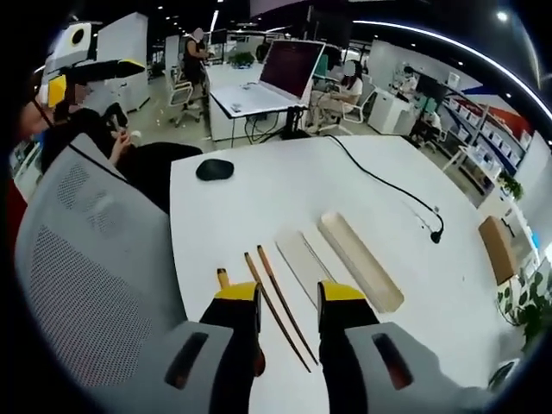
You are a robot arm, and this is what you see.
| line length the white table located at (260, 190) to the spot at (395, 282) | 0.37 m |
| the spot at (409, 70) z distance from camera | 3.32 m |
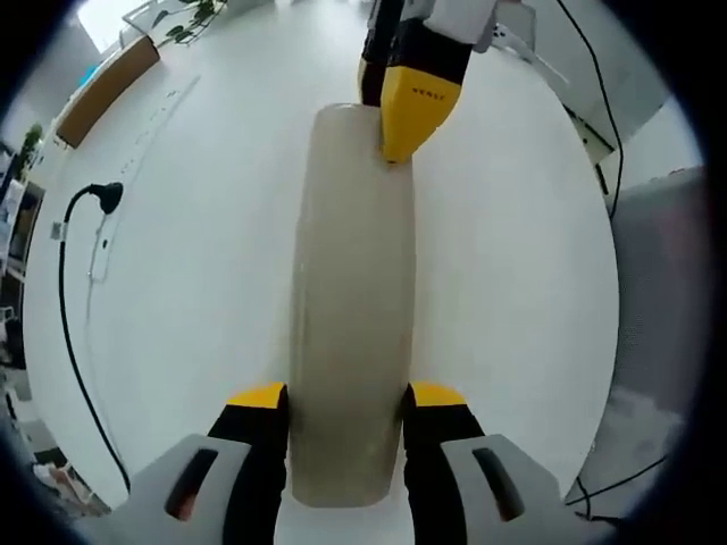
| line length the worktop located at (193, 261) to the closed cutlery case located at (347, 307) | 0.13 m |
| the closed cutlery case located at (347, 307) z distance from camera | 0.09 m |
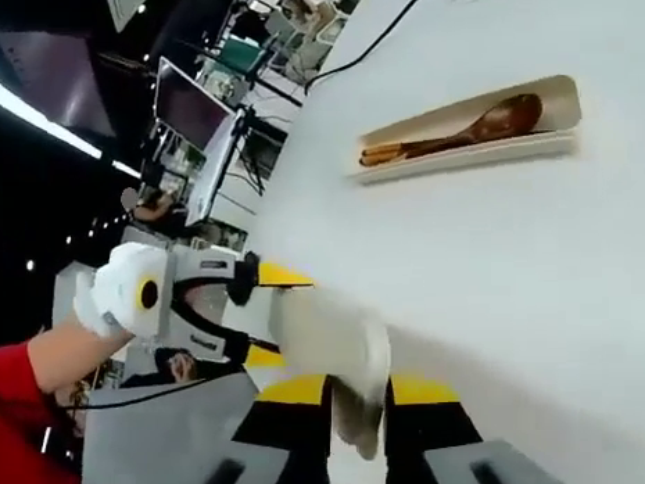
| line length the spot at (408, 15) to the wooden spoon located at (502, 118) | 0.38 m |
| the wooden spoon located at (502, 118) z distance from camera | 0.16 m |
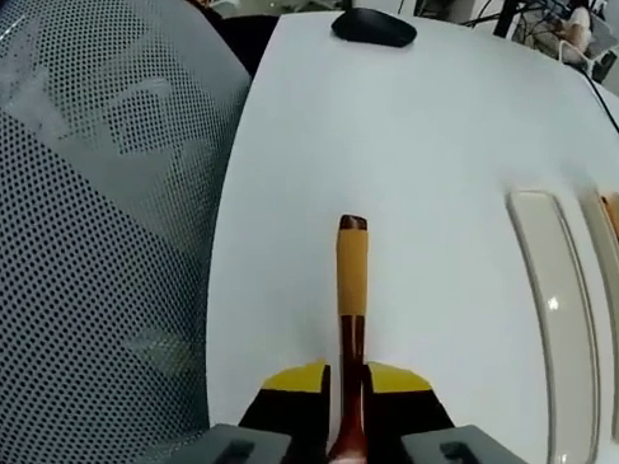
| line length the pale tray located at (556, 328) to the black mouse located at (374, 27) | 0.34 m |
| the pale tray located at (556, 328) z distance from camera | 0.11 m |
